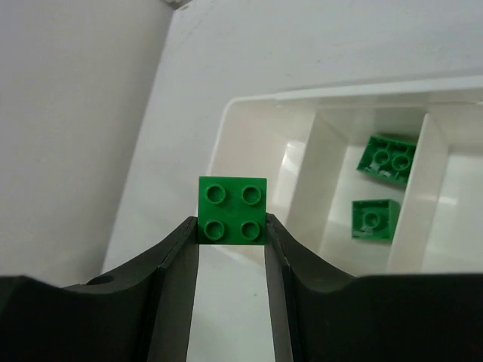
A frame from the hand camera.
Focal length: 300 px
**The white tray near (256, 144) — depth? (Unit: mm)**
322 mm

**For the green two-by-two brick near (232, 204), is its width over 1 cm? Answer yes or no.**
Yes

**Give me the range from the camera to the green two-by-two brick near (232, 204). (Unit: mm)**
136 mm

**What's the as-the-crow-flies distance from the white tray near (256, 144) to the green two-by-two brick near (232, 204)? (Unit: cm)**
19.4 cm

